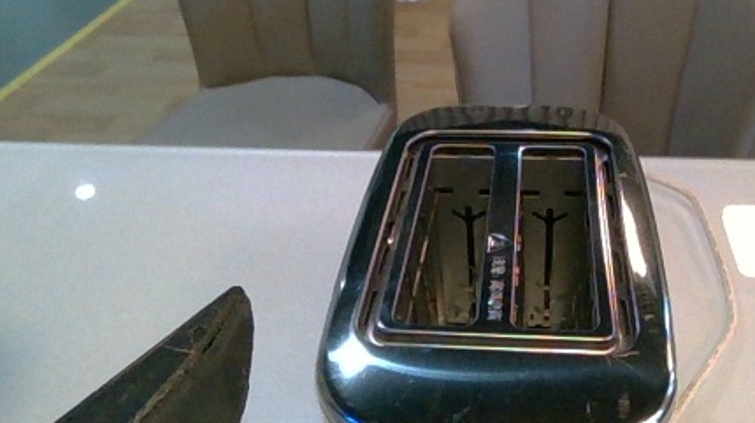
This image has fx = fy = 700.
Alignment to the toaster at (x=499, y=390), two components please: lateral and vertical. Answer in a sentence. You'd go 0.1 centimeters left and 14.4 centimeters down.
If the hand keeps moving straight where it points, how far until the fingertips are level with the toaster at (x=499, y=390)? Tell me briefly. 11.5 centimeters ahead.
